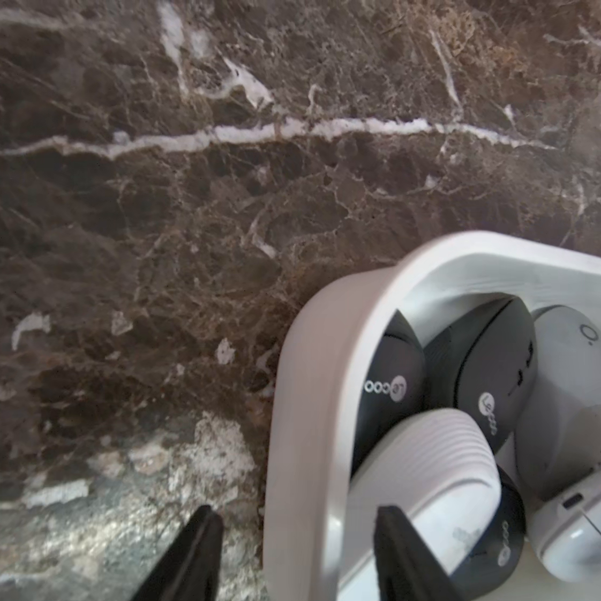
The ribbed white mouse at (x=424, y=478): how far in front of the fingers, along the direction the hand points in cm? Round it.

approx. 2 cm

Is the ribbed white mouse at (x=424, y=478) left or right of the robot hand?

right

